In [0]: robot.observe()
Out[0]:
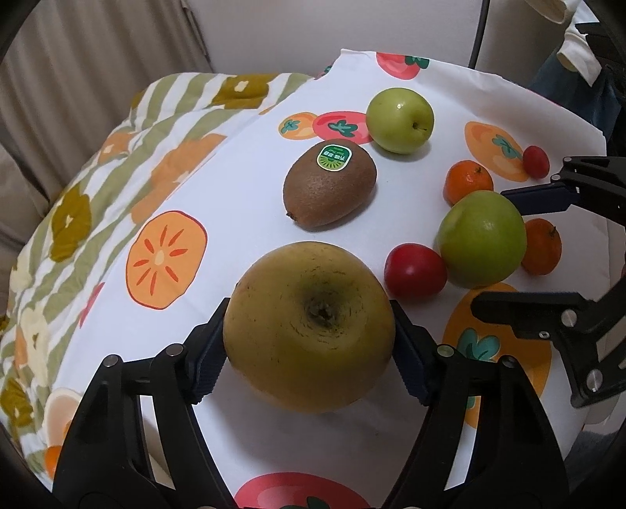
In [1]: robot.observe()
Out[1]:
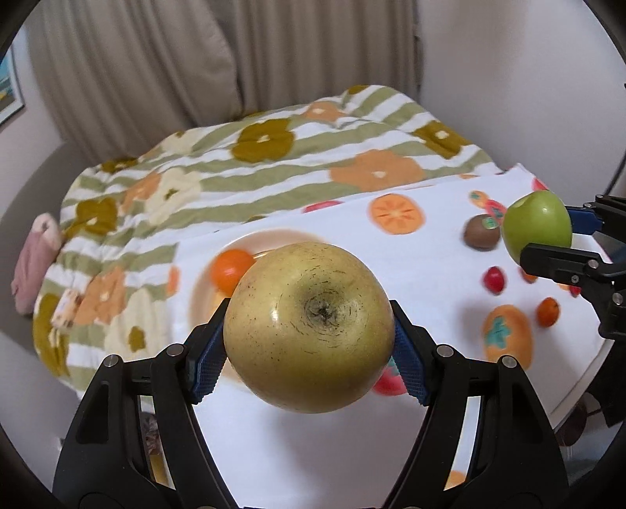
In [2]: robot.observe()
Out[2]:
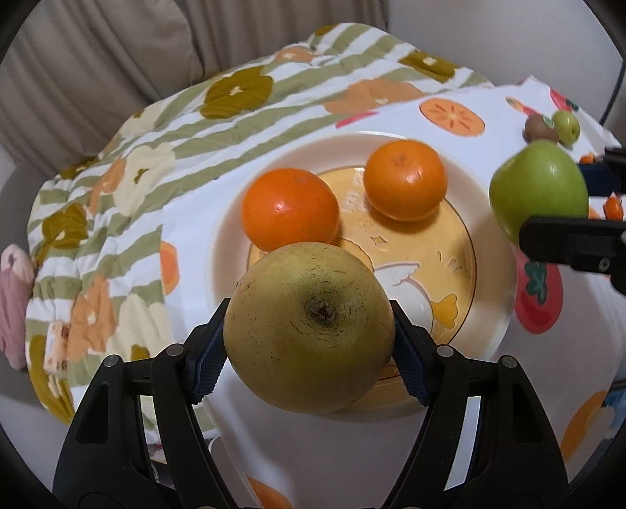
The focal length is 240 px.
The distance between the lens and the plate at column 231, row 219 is 16.1 cm.
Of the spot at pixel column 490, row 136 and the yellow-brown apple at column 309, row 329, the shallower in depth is the yellow-brown apple at column 309, row 329.
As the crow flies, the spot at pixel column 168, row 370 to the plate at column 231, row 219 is 11.8 cm.
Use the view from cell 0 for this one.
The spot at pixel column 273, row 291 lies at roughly 7.3 cm from the camera.
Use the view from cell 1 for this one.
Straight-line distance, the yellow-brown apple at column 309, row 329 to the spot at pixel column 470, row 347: 24.4 cm.
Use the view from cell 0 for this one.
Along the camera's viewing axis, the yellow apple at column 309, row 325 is 6.9 cm out.
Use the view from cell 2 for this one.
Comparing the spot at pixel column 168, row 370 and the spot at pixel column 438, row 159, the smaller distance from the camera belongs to the spot at pixel column 168, row 370.
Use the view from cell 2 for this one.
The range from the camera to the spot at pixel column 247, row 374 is 6.7 cm.
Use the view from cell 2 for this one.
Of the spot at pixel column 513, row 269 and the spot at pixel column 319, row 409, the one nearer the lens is the spot at pixel column 319, row 409.
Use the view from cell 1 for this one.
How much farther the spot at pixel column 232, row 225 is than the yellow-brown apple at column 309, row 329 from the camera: 58.5 cm.
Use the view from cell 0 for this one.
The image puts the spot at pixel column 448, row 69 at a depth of 19.3 cm.
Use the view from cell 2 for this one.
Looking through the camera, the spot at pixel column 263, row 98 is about 62.2 cm away.
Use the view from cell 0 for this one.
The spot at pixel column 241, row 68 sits 90.0 cm from the camera.
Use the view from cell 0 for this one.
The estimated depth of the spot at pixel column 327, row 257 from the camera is 8.2 cm.
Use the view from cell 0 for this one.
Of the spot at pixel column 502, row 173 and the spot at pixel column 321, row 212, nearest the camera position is the spot at pixel column 321, row 212.
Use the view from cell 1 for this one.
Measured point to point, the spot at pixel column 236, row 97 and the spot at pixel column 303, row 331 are 116.2 cm apart.
